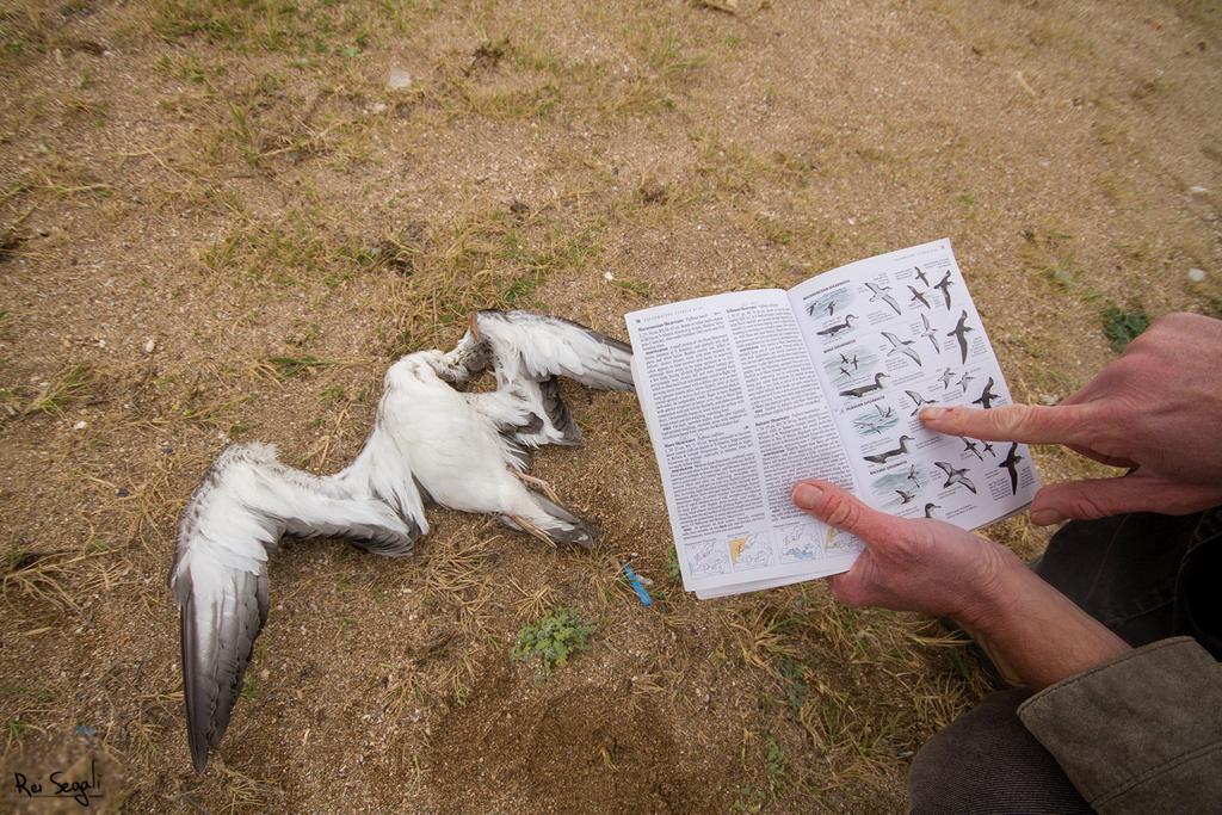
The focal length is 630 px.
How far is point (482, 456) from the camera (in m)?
0.505
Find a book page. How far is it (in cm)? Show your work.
Location: (739, 439)
Endpoints: (704, 297), (772, 580)
Size in pixels = √((772 - 704)² + (580 - 297)²) = 291 px
Physical size ≈ 20.7 cm
Distance from the camera = focal length · physical size / size in pixels = 630 · 20.7 / 291 = 44.8 cm
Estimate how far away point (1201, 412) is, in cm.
34.5
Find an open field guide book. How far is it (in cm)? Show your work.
Location: (820, 415)
Endpoints: (659, 463), (997, 360)
Size in pixels = √((997 - 659)² + (463 - 360)²) = 353 px
Physical size ≈ 25.1 cm
Distance from the camera = focal length · physical size / size in pixels = 630 · 25.1 / 353 = 44.8 cm
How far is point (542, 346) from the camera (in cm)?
49.8
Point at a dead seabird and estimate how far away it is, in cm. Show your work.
Location: (375, 493)
Endpoints: (181, 624), (606, 339)
Size in pixels = √((606 - 181)² + (624 - 339)²) = 512 px
Physical size ≈ 39.6 cm
Distance from the camera = focal length · physical size / size in pixels = 630 · 39.6 / 512 = 48.7 cm
